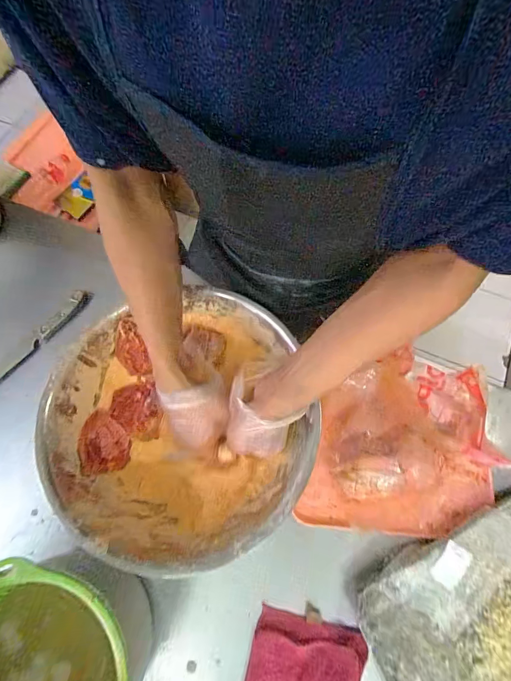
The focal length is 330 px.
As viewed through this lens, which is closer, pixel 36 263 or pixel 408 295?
pixel 408 295

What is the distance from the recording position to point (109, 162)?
30.3 cm

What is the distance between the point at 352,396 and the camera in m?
0.451

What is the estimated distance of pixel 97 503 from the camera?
1.420 ft

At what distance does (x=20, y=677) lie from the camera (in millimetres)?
360

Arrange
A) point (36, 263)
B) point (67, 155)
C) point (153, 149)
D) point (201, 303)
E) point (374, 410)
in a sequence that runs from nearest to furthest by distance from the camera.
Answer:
point (153, 149)
point (374, 410)
point (201, 303)
point (36, 263)
point (67, 155)

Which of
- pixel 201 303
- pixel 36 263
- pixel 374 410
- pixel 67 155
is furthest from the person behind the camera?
pixel 67 155

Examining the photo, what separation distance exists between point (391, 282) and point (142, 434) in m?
0.408

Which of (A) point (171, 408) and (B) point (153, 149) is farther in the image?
(A) point (171, 408)

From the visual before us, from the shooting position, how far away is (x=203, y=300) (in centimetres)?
49.2

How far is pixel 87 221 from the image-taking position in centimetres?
114.6

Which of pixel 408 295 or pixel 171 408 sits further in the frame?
pixel 171 408

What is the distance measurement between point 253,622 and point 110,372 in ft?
1.376

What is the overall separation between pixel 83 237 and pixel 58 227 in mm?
69

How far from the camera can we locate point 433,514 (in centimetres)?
47.8

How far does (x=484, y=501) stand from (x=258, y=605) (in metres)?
0.366

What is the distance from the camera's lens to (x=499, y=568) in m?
0.465

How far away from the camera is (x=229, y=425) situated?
380 millimetres

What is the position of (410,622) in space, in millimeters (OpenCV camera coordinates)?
(209, 379, 444)

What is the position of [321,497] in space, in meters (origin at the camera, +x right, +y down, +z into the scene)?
(0.103, 0.243, 0.513)

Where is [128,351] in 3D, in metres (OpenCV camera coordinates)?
(-0.194, 0.017, 0.505)

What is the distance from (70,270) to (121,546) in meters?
0.756

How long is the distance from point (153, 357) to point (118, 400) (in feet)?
0.576
